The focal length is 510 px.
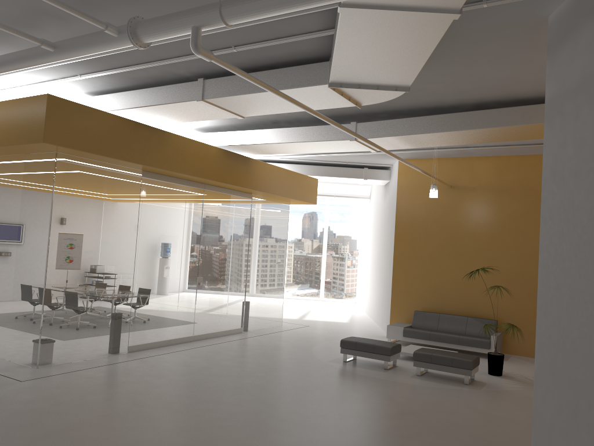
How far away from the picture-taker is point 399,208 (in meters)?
13.1

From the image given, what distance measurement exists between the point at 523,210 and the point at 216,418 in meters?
8.61

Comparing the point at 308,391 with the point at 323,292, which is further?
the point at 323,292

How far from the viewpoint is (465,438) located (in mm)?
5880

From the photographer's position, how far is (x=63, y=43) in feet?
18.2

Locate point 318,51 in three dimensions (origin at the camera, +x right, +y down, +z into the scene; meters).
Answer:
(0.27, -2.13, 6.39)

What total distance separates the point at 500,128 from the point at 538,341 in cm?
398

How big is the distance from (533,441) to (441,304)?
7582 mm

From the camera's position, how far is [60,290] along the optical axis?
26.3 ft

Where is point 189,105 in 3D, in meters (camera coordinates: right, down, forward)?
(-1.64, -1.79, 7.82)

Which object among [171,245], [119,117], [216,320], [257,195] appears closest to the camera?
[119,117]

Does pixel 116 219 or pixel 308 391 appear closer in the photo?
pixel 308 391

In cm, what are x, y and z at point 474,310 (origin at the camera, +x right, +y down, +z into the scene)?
(412, 203, 1196)

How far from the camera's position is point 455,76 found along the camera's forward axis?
6.96 meters

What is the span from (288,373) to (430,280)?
5.44 meters

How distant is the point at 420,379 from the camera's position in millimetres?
8603

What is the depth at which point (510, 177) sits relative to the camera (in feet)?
38.6

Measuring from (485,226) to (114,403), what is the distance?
8.97 m

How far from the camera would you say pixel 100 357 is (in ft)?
28.5

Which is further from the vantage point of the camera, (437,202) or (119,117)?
(437,202)

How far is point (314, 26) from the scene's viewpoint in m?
5.69

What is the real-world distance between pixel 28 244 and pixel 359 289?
45.5 feet

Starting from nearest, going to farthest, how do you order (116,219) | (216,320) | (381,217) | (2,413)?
(2,413) → (116,219) → (216,320) → (381,217)
